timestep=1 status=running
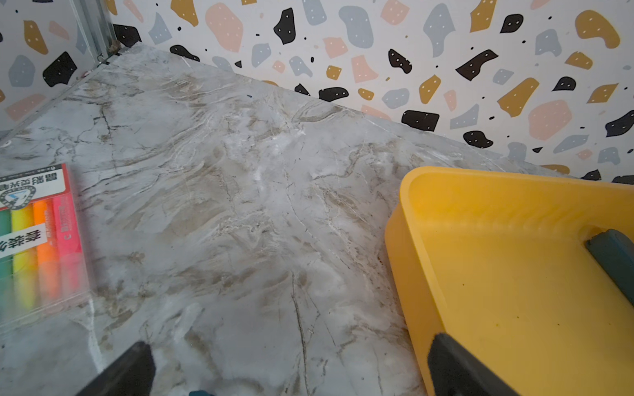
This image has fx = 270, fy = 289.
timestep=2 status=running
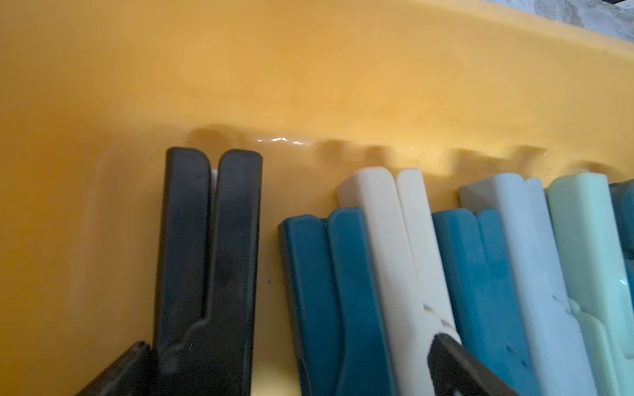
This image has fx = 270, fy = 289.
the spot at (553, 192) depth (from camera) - 15 cm.
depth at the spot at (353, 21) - 8 cm.
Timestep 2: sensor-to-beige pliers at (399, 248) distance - 11 cm.
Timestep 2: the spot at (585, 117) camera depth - 15 cm.
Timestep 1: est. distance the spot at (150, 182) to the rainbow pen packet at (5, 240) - 11 cm.
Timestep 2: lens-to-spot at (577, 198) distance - 15 cm.
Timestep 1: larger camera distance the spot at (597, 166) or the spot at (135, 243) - The spot at (597, 166).
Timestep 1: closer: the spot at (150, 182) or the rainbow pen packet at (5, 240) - The rainbow pen packet at (5, 240).
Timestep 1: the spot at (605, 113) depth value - 42 cm.
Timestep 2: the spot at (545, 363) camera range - 13 cm.
